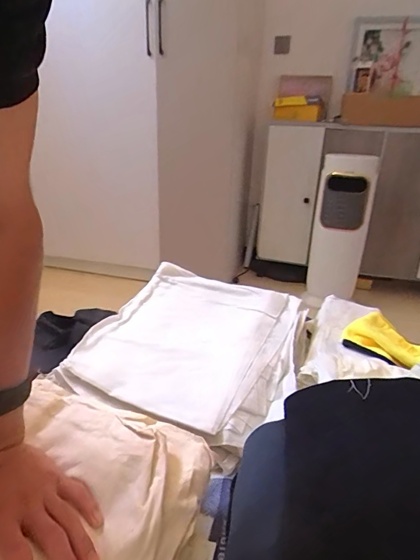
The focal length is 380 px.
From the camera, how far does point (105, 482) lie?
374mm

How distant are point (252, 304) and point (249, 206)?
5.092ft

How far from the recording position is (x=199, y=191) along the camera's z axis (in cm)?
219.3

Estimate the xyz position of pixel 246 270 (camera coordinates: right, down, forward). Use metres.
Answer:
(0.225, -0.060, 2.318)

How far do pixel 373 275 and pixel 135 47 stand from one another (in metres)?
1.60

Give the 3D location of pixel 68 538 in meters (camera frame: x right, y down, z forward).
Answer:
(-0.121, 0.221, 0.327)

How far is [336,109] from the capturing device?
199.1cm

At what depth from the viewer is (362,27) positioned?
1.88m

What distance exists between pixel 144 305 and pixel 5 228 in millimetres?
465

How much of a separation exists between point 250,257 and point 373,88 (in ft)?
3.59

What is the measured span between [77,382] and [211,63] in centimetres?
179.7

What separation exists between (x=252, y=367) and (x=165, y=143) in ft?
5.78

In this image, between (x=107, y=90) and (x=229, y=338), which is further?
(x=107, y=90)

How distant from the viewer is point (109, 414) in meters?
0.44

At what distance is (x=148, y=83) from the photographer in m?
1.73

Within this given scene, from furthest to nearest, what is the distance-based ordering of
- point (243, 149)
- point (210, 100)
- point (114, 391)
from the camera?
point (243, 149) → point (210, 100) → point (114, 391)

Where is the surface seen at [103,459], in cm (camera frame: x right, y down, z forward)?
(-10.7, 18.2, 38.6)

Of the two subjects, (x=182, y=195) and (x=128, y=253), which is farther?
(x=182, y=195)

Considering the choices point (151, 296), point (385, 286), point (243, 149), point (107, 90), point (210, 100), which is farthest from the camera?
point (385, 286)

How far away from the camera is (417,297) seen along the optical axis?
8.420 ft

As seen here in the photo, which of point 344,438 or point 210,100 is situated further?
point 210,100

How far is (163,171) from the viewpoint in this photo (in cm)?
212.6

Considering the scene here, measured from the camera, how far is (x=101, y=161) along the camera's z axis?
183.6 cm
